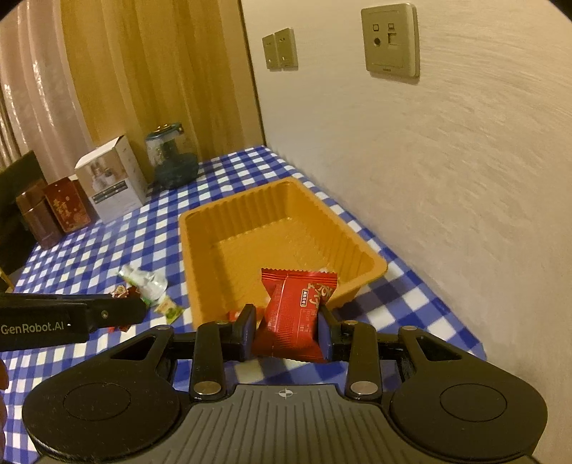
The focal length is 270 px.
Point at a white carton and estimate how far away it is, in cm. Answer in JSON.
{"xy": [110, 174], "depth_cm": 53.6}
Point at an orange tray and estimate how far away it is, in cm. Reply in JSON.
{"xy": [277, 224], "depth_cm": 46.5}
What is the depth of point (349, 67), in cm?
29.7
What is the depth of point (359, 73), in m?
0.28
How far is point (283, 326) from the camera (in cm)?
12.4
